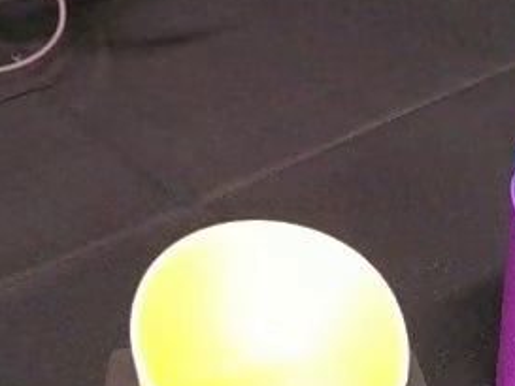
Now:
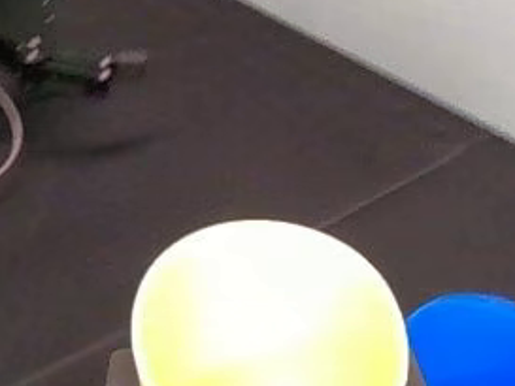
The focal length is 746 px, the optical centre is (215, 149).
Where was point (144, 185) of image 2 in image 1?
[209, 71]
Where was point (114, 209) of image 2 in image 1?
[173, 94]
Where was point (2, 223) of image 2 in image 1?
[48, 108]
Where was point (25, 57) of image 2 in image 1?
out of view
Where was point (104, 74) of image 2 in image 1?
out of view
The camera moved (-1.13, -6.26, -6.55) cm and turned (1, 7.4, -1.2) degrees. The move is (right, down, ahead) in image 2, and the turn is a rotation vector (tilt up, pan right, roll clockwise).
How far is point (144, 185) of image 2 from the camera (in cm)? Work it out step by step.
Same point in image 1: (209, 71)
Lens distortion: small
Without the rotation = (209, 71) rotated by (-1, -7.4, 1.2) degrees = (114, 82)
Parallax in y = 82 - 185 = -103 px
Pixels from centre = 82 - 149 = -67 px
Depth = (focal length * move down - pixels from centre * move ahead) / parallax = (746 * (-6.26) - (-67) * (-6.55)) / (-103) = (-4669.96 - 438.85) / (-103) = -5108.81 / (-103) = 49.6 cm
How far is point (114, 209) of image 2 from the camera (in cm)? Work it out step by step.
Same point in image 1: (173, 94)
Lens distortion: small
Without the rotation = (173, 94) rotated by (-1, -7.4, 1.2) degrees = (76, 104)
Parallax in y = 104 - 209 = -105 px
Pixels from centre = 104 - 149 = -45 px
Depth = (focal length * move down - pixels from centre * move ahead) / parallax = (746 * (-6.26) - (-45) * (-6.55)) / (-105) = (-4669.96 - 294.75) / (-105) = -4964.71 / (-105) = 47.3 cm
